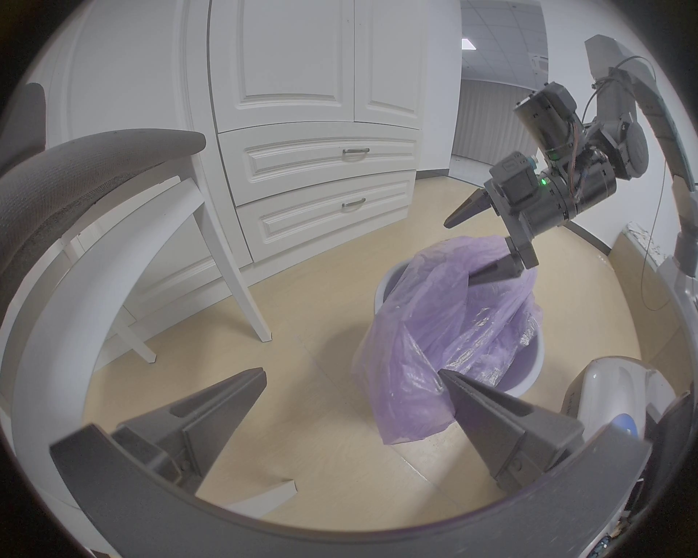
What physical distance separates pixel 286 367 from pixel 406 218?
90.6cm

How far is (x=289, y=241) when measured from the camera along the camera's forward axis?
583mm

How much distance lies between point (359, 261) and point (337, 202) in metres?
0.220

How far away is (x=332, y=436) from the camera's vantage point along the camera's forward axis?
28.3cm

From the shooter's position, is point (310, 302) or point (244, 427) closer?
point (244, 427)

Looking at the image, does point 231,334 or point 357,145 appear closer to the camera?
point 231,334

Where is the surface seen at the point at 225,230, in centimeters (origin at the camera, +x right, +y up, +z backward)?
(-32.2, 13.1, -43.2)

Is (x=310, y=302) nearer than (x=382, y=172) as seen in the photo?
Yes

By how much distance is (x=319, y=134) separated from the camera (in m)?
0.441

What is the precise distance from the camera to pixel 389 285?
0.250 meters

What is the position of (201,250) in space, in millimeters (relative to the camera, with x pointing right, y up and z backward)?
(-385, 76, -413)

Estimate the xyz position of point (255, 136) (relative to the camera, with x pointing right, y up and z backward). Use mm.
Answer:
(-221, 338, -348)

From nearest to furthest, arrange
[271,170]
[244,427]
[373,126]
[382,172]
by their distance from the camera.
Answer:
[244,427]
[271,170]
[373,126]
[382,172]

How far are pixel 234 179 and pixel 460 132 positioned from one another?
7061 mm

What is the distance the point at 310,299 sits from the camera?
0.544m

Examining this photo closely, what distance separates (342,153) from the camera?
518mm

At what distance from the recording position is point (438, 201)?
1.222m

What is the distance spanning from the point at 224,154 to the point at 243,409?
1.613 ft

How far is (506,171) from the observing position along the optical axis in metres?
0.119

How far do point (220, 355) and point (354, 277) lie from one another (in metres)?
0.449

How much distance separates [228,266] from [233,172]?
0.258 meters

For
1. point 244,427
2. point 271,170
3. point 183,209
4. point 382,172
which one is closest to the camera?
point 183,209

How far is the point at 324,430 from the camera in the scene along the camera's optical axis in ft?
0.958
